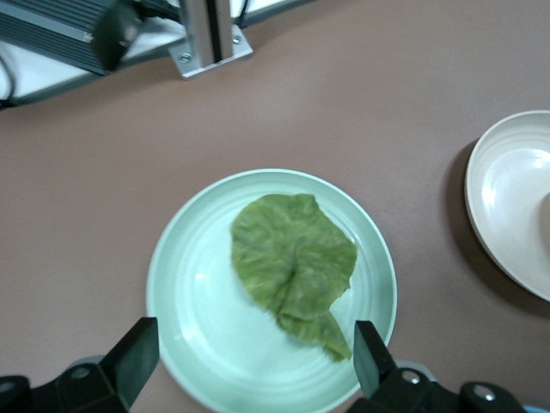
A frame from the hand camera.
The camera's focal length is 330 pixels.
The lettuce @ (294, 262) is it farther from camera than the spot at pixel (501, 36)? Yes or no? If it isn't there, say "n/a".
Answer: No.
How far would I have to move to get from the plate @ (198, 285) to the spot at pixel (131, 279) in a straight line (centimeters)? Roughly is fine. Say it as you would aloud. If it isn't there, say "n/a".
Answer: Six centimetres.
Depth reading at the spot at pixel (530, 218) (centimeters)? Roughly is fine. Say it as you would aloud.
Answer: Thirty-two centimetres.
